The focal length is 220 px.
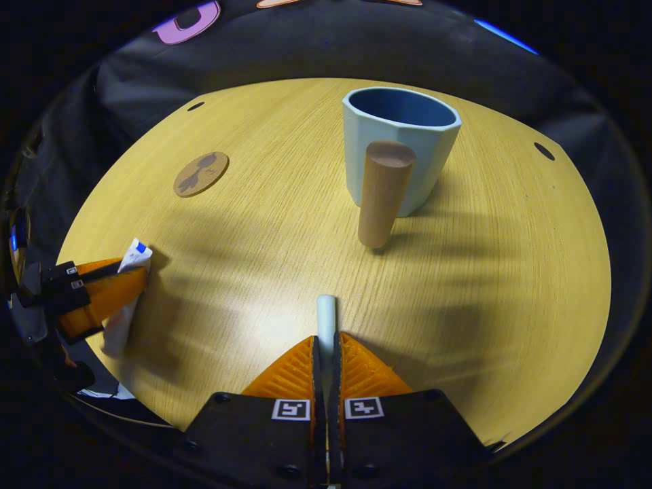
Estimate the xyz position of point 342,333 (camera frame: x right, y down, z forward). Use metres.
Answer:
(0.011, 0.068, 0.136)

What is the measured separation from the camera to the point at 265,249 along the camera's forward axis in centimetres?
18.0

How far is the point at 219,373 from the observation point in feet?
0.439

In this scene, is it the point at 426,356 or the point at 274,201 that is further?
the point at 274,201

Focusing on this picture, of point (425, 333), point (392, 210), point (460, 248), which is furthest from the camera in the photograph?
point (460, 248)

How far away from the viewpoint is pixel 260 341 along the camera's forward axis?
145 millimetres

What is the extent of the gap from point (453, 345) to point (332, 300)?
10.4 cm

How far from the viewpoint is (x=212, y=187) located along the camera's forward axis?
8.84 inches

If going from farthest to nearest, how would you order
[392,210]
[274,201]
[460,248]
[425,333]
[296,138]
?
[296,138] > [274,201] > [460,248] > [425,333] > [392,210]

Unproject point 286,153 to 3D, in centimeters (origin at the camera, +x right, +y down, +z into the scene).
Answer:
(-4.7, -12.3, 23.6)

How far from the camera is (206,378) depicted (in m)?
0.131

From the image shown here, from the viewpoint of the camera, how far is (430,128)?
9.5cm

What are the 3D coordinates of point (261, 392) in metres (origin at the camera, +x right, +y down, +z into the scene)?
(-0.030, 0.076, 0.074)

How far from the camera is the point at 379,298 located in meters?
0.152

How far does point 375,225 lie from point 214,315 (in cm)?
15.0

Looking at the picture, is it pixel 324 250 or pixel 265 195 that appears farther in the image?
pixel 265 195

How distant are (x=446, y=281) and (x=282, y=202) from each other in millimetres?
166

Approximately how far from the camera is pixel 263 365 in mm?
137

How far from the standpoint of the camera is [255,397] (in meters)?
0.064

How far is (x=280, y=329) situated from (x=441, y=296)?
5.00 inches

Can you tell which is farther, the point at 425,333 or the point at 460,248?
the point at 460,248

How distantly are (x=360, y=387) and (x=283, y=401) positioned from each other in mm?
37

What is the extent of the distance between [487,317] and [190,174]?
14.79 inches
